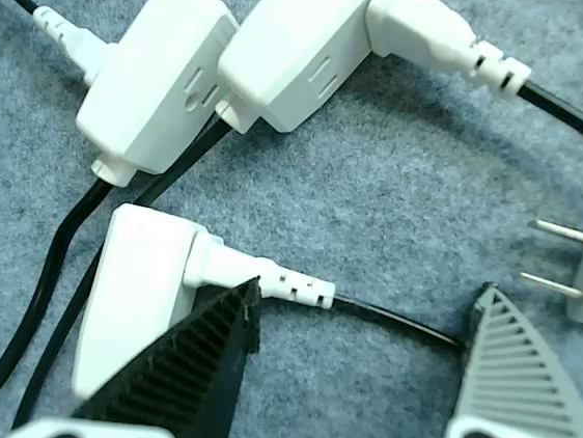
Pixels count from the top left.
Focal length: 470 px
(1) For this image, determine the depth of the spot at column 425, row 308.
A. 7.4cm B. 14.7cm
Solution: B
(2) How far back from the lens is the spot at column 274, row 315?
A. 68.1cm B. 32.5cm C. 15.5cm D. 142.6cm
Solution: C
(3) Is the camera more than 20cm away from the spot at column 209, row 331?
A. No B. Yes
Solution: A
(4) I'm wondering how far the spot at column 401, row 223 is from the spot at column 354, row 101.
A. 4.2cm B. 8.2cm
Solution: A
